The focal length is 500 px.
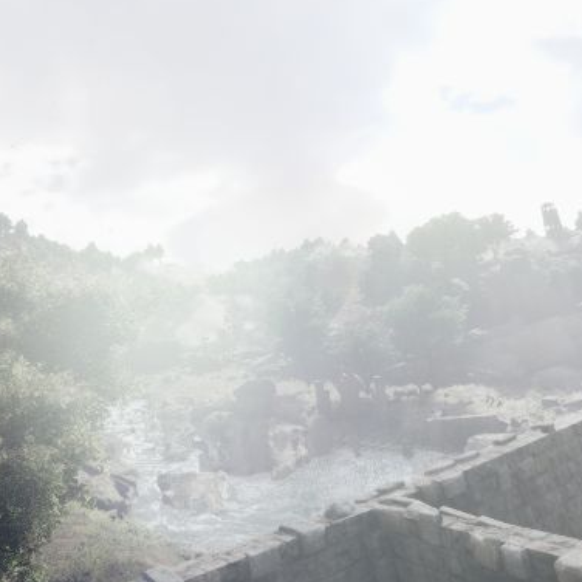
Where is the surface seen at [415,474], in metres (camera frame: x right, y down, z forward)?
(10.40, 14.80, 43.56)

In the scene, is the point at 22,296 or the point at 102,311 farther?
the point at 102,311

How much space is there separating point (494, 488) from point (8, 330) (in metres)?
17.5

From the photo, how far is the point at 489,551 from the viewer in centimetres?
790

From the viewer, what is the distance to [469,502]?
37.6 ft

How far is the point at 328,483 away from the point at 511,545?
4029 cm

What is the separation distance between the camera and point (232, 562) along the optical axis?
8672mm

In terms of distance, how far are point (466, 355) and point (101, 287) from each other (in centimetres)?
6008

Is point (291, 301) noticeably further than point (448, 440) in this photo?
Yes

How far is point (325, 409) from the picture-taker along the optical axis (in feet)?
186

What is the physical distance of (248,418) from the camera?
58915 mm

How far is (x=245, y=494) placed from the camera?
47.4 meters

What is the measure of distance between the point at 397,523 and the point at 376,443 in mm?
41365

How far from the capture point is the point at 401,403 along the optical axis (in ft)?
188

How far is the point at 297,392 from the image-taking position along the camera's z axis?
236 ft

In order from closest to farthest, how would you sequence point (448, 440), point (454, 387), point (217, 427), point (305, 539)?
1. point (305, 539)
2. point (448, 440)
3. point (217, 427)
4. point (454, 387)

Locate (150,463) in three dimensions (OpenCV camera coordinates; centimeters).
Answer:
(-1479, 1787, 5702)

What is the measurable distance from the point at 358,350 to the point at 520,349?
22.2 m

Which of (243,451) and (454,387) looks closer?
(243,451)

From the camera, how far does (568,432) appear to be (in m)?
13.6

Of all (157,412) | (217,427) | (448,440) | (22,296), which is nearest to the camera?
(22,296)

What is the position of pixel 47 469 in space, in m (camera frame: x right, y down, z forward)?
(-4.63, 3.32, 10.31)

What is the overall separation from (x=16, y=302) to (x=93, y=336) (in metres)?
3.53
